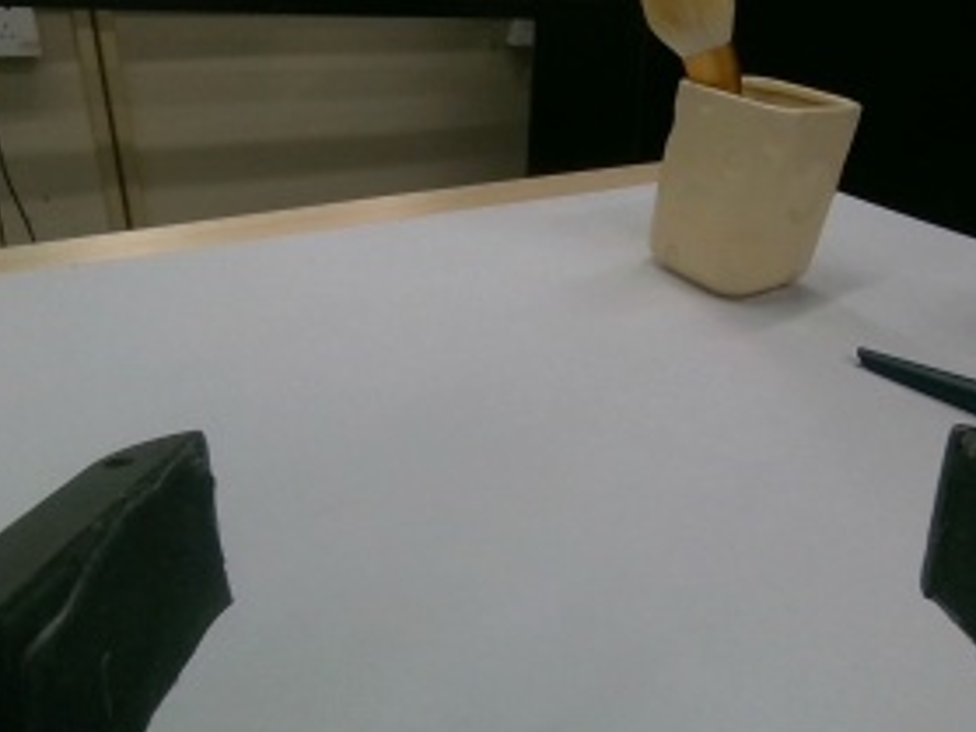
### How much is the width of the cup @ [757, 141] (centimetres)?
9.5

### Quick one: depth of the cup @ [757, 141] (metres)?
0.397

